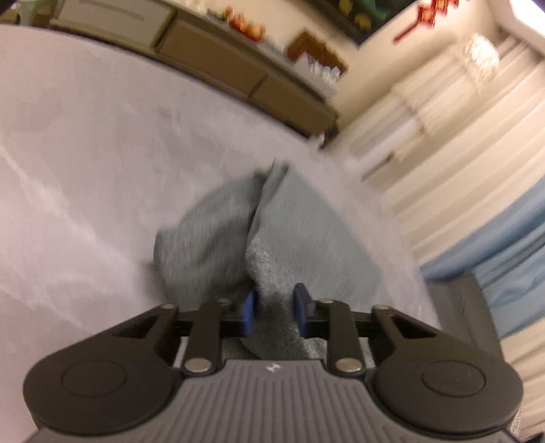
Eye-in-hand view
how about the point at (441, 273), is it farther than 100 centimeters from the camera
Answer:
yes
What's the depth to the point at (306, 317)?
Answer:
10 centimeters
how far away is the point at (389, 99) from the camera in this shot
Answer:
154 centimeters
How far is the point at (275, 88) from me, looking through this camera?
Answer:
123 centimeters
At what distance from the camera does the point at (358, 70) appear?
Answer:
155 centimeters
